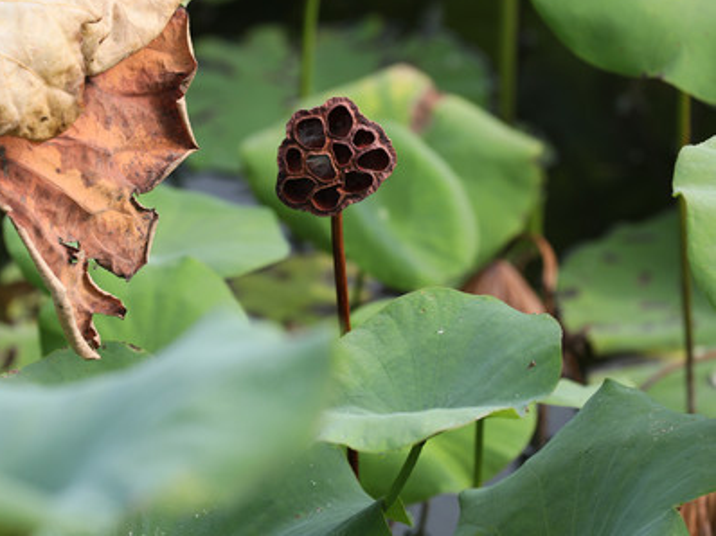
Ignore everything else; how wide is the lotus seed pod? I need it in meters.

0.08m

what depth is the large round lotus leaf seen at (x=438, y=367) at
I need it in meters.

1.21m

